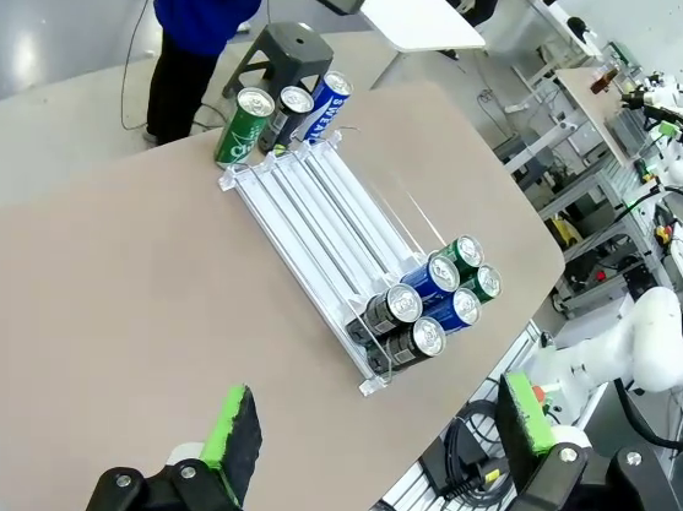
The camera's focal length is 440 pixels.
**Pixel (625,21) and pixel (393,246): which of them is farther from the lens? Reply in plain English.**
Of pixel (625,21) and pixel (393,246), the one sitting further away is pixel (625,21).

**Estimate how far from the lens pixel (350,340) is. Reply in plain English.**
Looking through the camera, pixel (350,340) is about 62.3 centimetres away.

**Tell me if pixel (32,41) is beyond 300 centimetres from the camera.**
no

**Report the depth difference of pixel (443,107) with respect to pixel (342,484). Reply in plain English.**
From the viewpoint, pixel (443,107) is farther than pixel (342,484) by approximately 51.6 centimetres.

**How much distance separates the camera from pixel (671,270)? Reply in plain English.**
Looking through the camera, pixel (671,270) is about 176.6 centimetres away.

